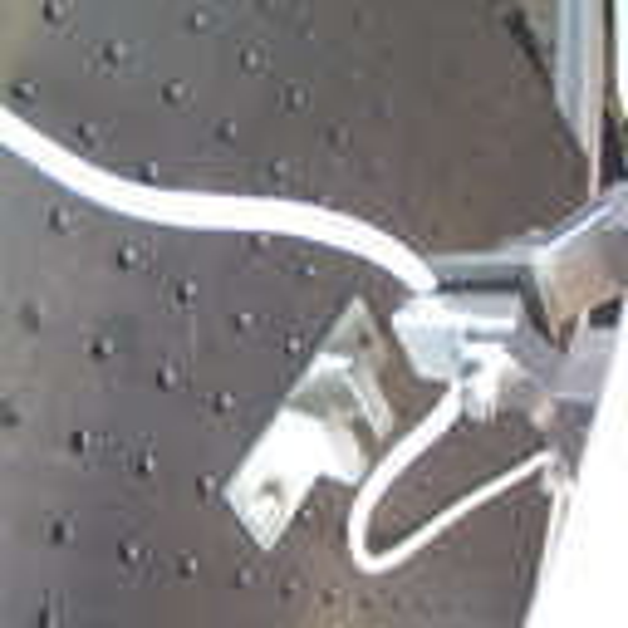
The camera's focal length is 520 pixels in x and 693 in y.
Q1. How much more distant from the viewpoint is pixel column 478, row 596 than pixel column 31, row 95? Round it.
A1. 15 cm

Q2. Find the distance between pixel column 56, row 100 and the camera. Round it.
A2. 15 cm

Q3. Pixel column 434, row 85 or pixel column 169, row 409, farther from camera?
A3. pixel column 434, row 85

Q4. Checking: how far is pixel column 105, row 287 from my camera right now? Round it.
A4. 16 cm

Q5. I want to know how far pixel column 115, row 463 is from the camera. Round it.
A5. 16 cm

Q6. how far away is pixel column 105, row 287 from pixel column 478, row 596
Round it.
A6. 26 cm

